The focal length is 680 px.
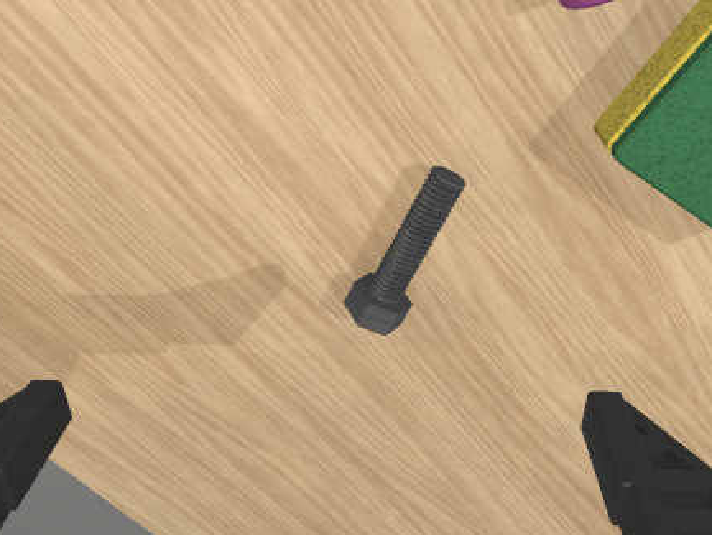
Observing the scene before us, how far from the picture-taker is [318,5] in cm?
18.9

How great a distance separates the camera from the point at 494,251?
0.227m

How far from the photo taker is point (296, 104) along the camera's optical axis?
0.669ft

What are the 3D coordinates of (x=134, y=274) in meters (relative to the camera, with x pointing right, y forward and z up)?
(-0.077, 0.239, -0.002)

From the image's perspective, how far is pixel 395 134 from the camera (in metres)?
0.207

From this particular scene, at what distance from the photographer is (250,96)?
0.667ft

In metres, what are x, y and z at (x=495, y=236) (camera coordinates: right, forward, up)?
(0.047, 0.224, 0.010)

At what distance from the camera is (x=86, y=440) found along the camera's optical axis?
28.2 cm

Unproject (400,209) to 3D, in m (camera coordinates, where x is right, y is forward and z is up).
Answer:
(0.015, 0.221, 0.019)

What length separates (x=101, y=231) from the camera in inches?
9.07

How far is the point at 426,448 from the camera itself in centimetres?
27.7

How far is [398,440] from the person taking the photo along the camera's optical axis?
0.903ft
